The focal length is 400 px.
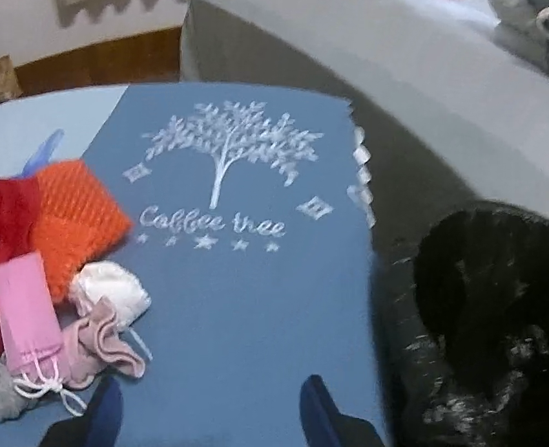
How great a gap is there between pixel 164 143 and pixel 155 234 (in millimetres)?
153

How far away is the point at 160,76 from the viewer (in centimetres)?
195.3

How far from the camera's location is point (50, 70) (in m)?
1.874

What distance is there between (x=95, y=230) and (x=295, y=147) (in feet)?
0.835

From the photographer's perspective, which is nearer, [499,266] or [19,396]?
[19,396]

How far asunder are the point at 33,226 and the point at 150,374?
0.147 meters

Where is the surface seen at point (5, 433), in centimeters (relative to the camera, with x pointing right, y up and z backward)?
(-18.0, -13.8, -19.4)

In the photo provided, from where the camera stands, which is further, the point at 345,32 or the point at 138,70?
the point at 138,70

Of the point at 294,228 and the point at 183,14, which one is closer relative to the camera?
the point at 294,228

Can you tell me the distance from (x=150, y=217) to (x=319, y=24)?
948mm

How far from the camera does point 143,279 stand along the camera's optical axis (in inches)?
11.90

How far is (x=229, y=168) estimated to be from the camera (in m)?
0.416

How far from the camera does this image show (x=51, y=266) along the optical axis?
24.8cm

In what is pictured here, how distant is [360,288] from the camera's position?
0.313 m

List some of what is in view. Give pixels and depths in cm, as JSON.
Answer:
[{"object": "grey bed", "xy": [436, 59], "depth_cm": 95.6}, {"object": "black bag", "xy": [546, 356], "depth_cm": 39.0}]

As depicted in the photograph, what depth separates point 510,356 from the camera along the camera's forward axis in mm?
406

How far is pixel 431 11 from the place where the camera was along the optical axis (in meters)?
1.582

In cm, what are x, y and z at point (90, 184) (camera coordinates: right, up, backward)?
(-15.0, 3.6, -30.3)
